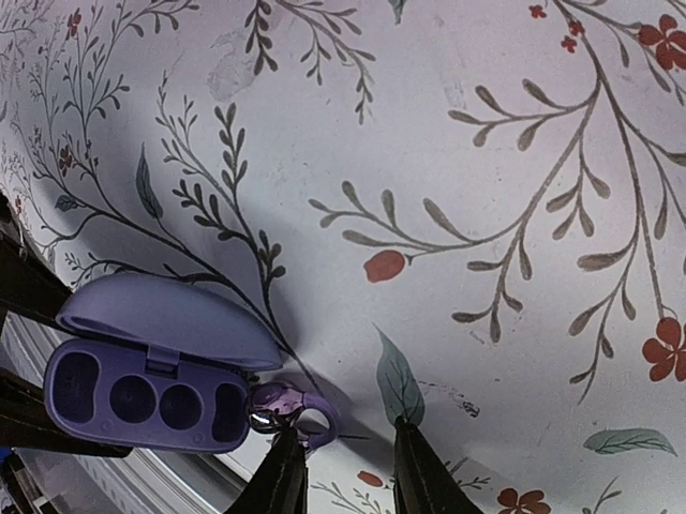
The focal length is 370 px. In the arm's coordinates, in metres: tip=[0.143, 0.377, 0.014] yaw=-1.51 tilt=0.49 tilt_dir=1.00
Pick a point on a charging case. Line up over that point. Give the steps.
Charging case: at (151, 375)
Spot straight below the gripper: (357, 428)
Offset right in the picture ≈ -0.046 m
Offset up in the picture ≈ 0.023 m
Picture right, in the arm's axes = (cos(yaw), sin(yaw)) = (cos(-1.51), sin(-1.51)) = (0.061, -0.998)
Picture up, in the arm's axes = (-sin(yaw), cos(yaw)) = (0.998, 0.061)
Move = offset right × picture right + offset up × picture up = -0.046 × (0.061, -0.998) + 0.023 × (0.998, 0.061) = (0.020, 0.047) m
Goal = tip + move = (0.143, 0.377) + (0.020, 0.047) = (0.163, 0.424) m
Length of the move = √(0.020² + 0.047²) = 0.051 m
Lined up before moving (within 0.02 m)? 0.051 ≥ 0.02, so no
